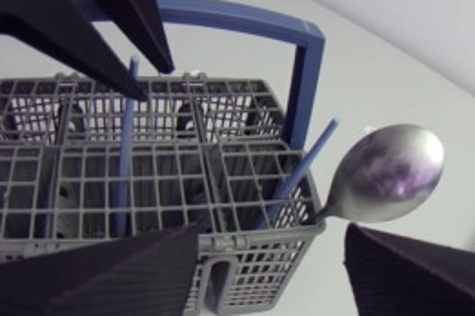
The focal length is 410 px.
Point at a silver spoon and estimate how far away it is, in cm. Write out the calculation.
Pixel: (388, 173)
Opposite edges: (335, 172), (441, 172)
Size in pixels = 441 − 335 = 106 px
True size ≈ 5.2 cm
Distance = focal length × true size / size in pixels = 410 × 5.2 / 106 = 20.1 cm
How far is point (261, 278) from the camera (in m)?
0.26
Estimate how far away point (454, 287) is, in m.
0.06
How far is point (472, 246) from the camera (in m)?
0.40
